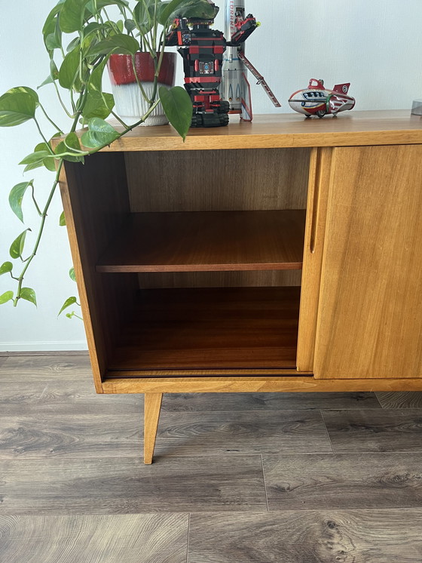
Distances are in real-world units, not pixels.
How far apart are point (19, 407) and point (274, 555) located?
2.59 feet

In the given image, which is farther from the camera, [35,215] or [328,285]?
[35,215]

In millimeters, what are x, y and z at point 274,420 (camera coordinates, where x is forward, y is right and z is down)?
(1122, 169, 368)

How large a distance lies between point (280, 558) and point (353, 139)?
0.76 m

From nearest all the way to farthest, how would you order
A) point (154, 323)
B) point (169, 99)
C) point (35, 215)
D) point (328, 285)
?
point (169, 99)
point (328, 285)
point (154, 323)
point (35, 215)

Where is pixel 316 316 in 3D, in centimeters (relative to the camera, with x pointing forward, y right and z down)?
(83, 21, 7)

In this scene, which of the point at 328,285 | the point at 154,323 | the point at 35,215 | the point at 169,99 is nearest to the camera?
the point at 169,99

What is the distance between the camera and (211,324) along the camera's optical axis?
41.4 inches

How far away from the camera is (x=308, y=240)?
2.54ft

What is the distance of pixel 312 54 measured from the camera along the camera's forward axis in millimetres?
1076

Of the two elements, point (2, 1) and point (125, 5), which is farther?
point (2, 1)

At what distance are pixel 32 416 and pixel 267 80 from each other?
1.10m

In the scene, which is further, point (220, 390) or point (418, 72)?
point (418, 72)

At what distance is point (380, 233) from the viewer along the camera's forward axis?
0.74 m

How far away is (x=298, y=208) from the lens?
114 cm

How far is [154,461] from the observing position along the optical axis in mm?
1008

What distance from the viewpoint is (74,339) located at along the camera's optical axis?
1443 millimetres

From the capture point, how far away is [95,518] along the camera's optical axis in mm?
877

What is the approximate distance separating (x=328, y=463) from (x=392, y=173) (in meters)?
0.67

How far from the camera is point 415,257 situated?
0.76 metres

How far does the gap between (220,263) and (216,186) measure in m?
0.37

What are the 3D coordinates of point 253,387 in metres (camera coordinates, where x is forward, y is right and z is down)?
(0.88, 0.09, 0.22)

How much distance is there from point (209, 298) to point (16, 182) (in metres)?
0.66
